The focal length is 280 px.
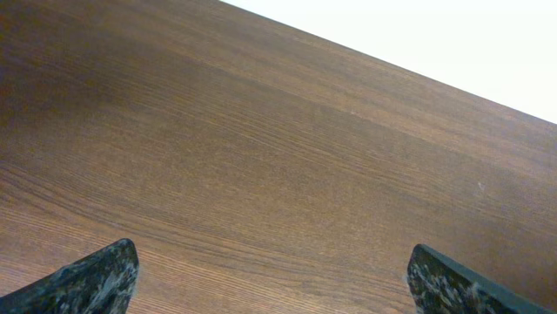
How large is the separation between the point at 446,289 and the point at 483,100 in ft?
1.97

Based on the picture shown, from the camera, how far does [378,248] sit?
0.38m

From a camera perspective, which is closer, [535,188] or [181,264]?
[181,264]

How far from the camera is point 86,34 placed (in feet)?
1.39

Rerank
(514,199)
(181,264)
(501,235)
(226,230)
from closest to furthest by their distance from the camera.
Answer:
(181,264), (226,230), (501,235), (514,199)

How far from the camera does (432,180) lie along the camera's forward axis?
0.44 metres

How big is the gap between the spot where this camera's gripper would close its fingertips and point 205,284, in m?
0.26

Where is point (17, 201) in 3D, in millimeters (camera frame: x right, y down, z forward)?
(-293, 49, 313)

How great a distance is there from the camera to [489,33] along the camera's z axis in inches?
17.32

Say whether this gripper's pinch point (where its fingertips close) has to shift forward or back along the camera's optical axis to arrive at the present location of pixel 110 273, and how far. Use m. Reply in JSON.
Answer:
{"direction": "back", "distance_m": 0.017}

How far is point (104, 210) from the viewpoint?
32.7cm

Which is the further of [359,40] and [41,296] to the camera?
[359,40]

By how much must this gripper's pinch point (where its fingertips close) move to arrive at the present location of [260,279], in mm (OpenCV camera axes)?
(-21, 110, 236)

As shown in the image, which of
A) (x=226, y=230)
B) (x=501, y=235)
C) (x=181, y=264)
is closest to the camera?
(x=181, y=264)

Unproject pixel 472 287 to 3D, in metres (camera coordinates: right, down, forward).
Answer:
(0.046, 0.031, 0.067)

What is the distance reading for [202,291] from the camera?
1.031ft

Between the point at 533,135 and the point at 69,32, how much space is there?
0.82 metres

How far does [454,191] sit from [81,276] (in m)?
0.49

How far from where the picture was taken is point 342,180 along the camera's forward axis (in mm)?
408

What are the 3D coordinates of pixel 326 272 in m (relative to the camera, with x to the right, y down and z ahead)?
(0.059, 0.143, 0.351)

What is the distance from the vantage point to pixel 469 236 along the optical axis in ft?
1.35

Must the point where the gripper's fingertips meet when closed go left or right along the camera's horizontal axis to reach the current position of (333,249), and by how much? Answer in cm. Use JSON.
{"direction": "right", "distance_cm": 7.1}

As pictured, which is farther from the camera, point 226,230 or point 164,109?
point 164,109

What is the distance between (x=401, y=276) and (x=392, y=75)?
0.35 metres

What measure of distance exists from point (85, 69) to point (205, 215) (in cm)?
27.5

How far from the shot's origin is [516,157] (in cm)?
49.8

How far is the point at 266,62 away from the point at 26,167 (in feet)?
1.16
